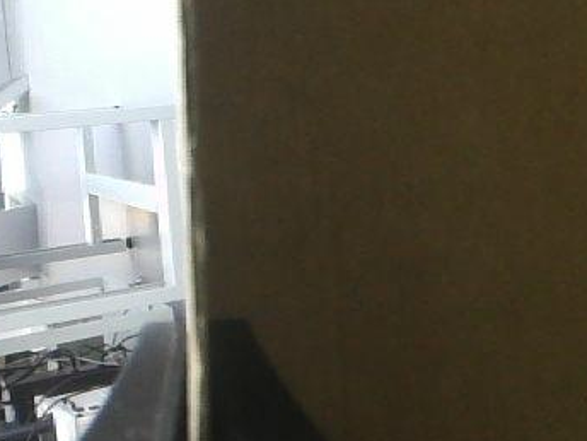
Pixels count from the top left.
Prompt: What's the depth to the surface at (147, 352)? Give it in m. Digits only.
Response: 0.11

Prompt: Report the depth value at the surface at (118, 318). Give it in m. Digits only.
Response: 3.18

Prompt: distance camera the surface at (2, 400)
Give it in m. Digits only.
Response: 3.18

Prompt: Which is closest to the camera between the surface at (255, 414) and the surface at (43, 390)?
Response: surface at (255, 414)

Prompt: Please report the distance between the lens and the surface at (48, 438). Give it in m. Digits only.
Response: 2.70

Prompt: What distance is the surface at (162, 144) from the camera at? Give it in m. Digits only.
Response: 2.88

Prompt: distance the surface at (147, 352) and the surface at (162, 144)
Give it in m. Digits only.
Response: 2.82

